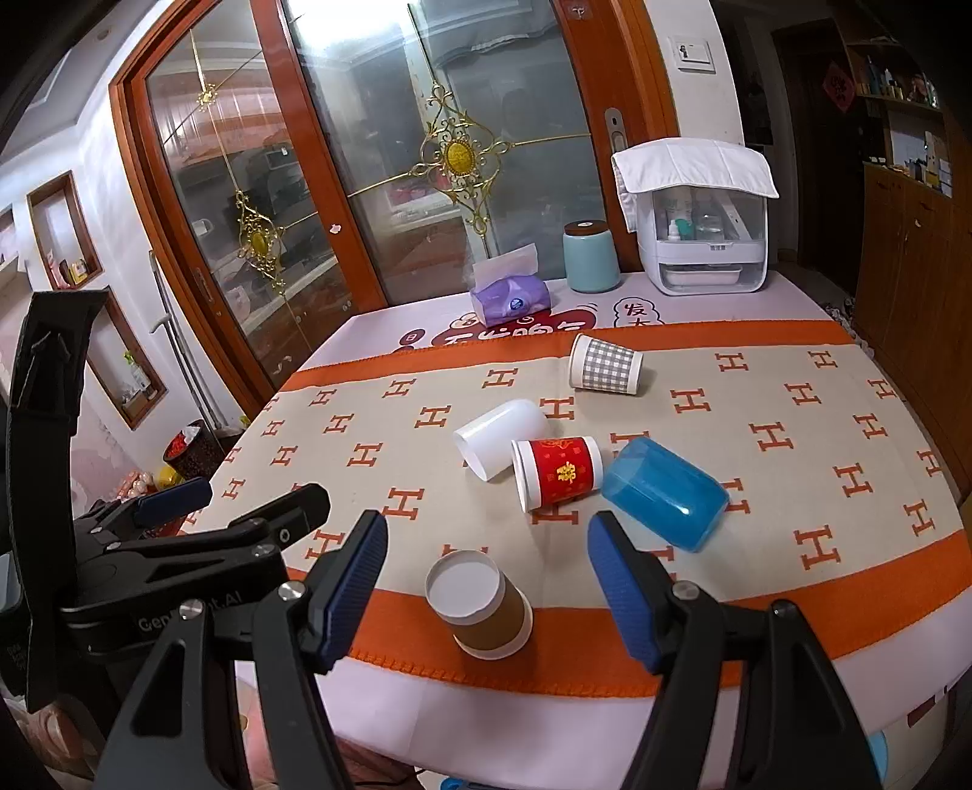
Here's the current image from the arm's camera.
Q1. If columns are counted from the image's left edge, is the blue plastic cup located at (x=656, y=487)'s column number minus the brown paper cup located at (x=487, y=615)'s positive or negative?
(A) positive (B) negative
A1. A

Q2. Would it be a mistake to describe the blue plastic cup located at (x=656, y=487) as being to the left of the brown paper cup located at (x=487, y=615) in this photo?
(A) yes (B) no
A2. A

